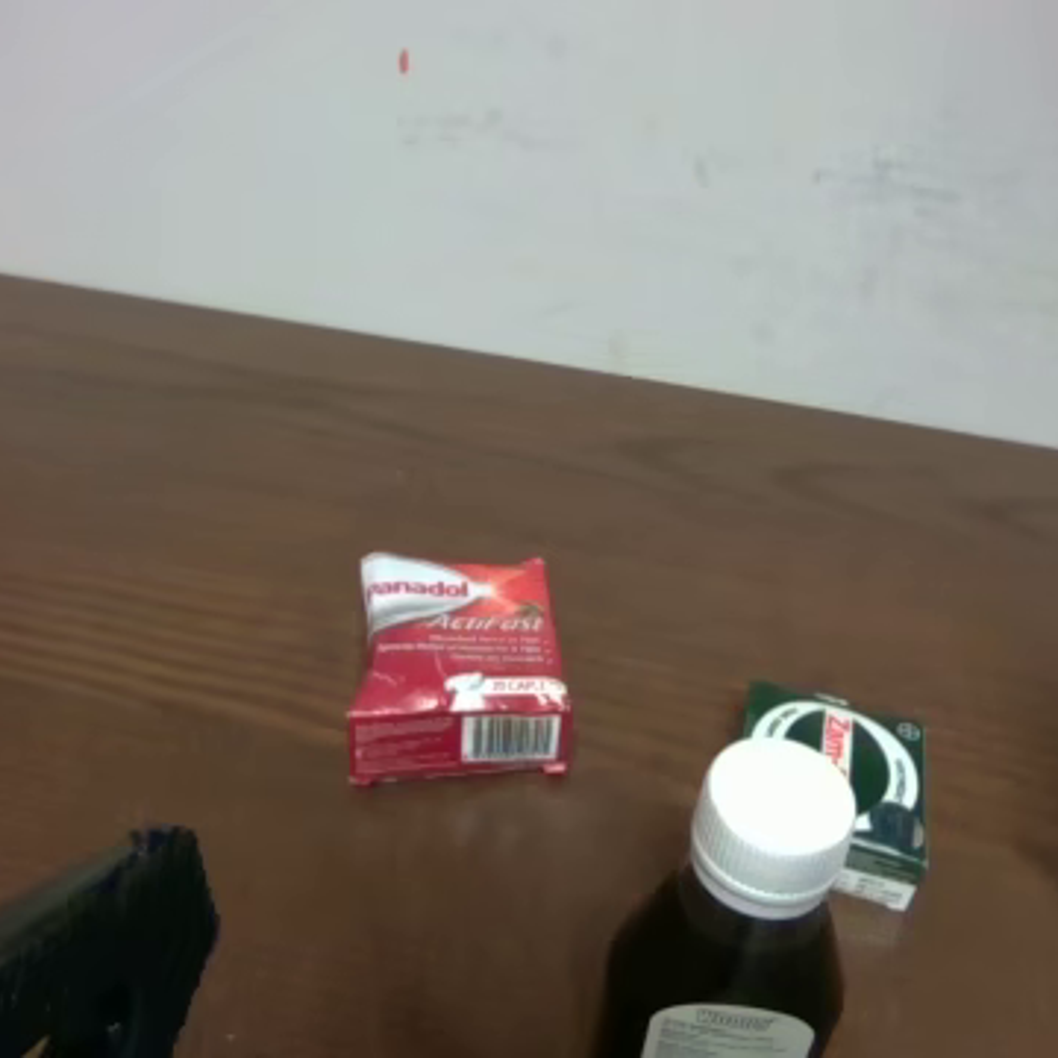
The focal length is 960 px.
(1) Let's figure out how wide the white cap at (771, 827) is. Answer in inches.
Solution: Close to 1.1 inches.
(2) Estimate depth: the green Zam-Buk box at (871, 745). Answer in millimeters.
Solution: 317 millimeters or so.
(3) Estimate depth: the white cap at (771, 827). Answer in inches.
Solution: The white cap at (771, 827) sits about 6.9 inches away.
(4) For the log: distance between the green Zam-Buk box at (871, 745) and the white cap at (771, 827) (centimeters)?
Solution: 15.3 centimeters or so.
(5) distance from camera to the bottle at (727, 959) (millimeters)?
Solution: Depth: 185 millimeters.
